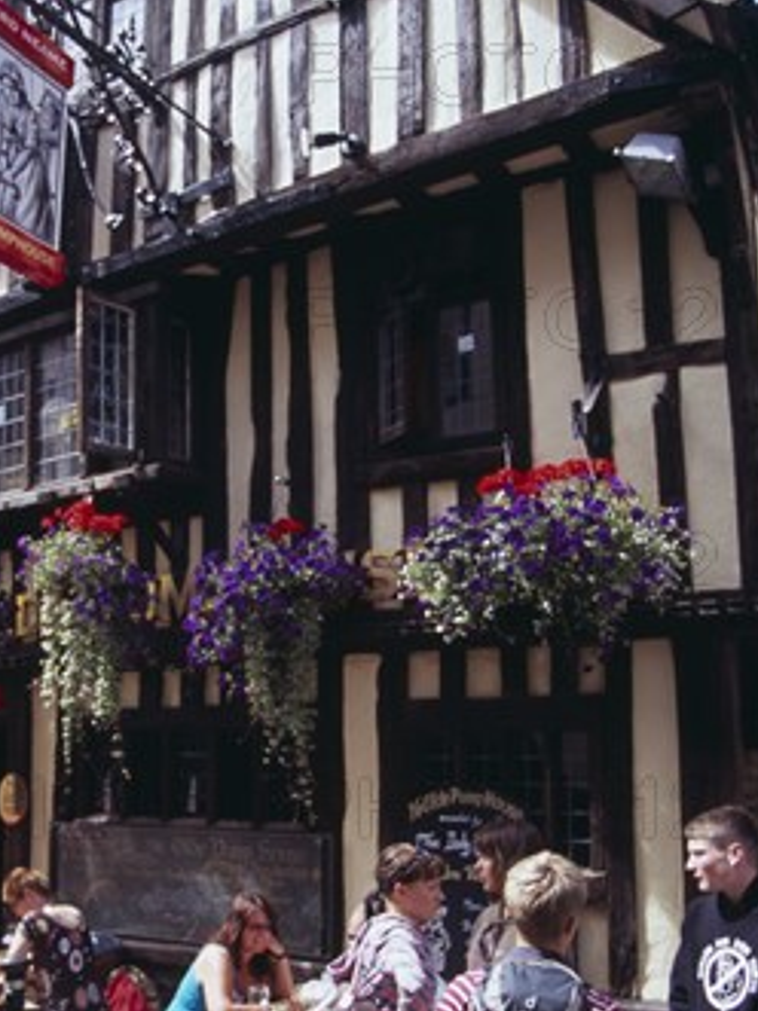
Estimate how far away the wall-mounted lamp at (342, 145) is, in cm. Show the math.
Edge pixels: (311, 136), (368, 150)
True size ≈ 34.1 cm
Size in pixels = √((368 - 311)² + (150 - 136)²) = 59 px
Focal length ≈ 1130 px
Depth = focal length × true size / size in pixels = 1130 × 34.1 / 59 = 653.1 cm
